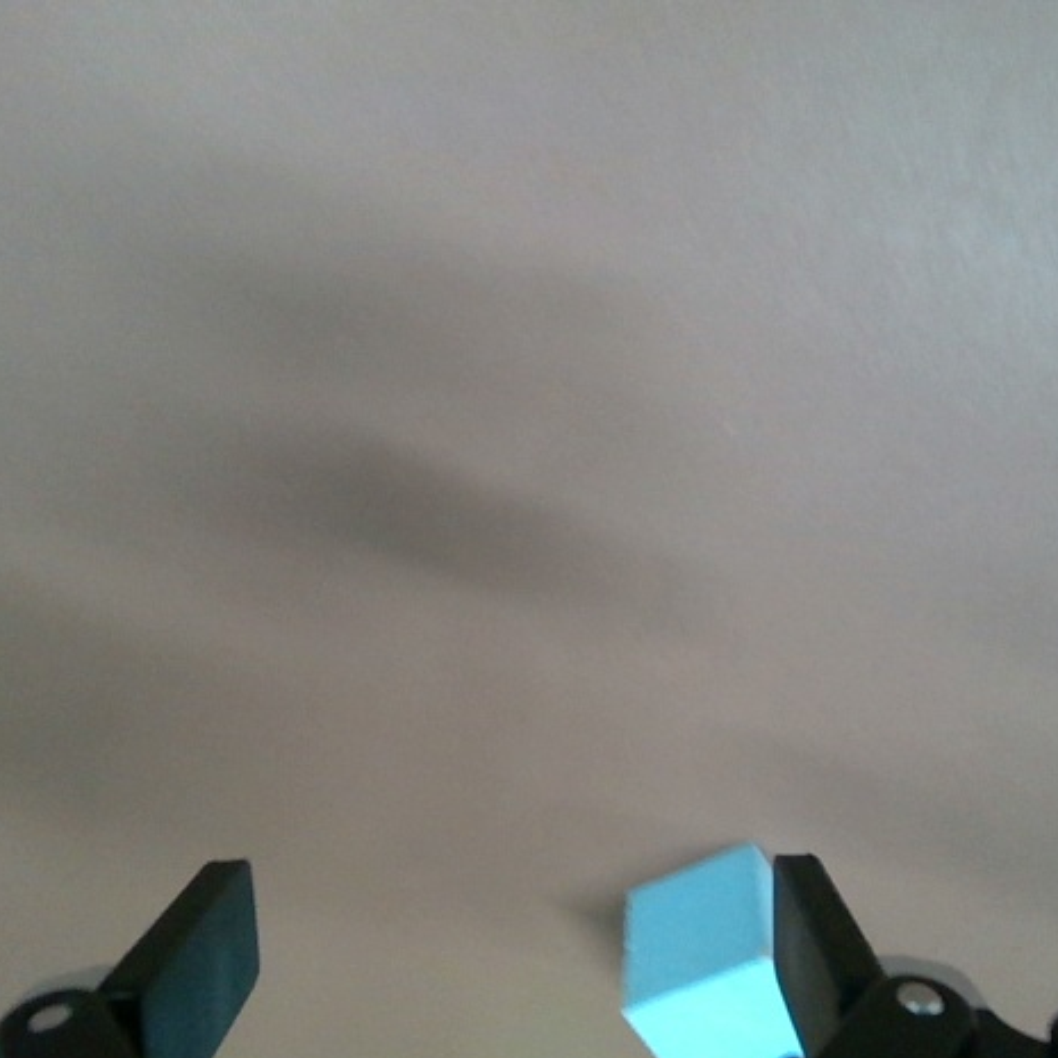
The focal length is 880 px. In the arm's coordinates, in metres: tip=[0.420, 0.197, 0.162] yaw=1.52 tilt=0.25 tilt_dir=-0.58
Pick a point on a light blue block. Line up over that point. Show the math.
Light blue block: at (701, 995)
Where the gripper would land: (596, 567)
Gap right in the picture ≈ 0.041 m
Gap up in the picture ≈ -0.133 m
Picture right, in the arm's axes = (cos(yaw), sin(yaw)) = (cos(1.52), sin(1.52)) = (0.051, 0.999)
Picture up, in the arm's axes = (-sin(yaw), cos(yaw)) = (-0.999, 0.051)
Move = gap right × picture right + gap up × picture up = 0.041 × (0.051, 0.999) + (-0.133) × (-0.999, 0.051) = (0.135, 0.034) m
Target = tip + move = (0.420, 0.197) + (0.135, 0.034) = (0.555, 0.231) m
Distance to move = √(0.135² + 0.034²) = 0.139 m
Already lined up (within 0.02 m)? 0.139 ≥ 0.02, so no
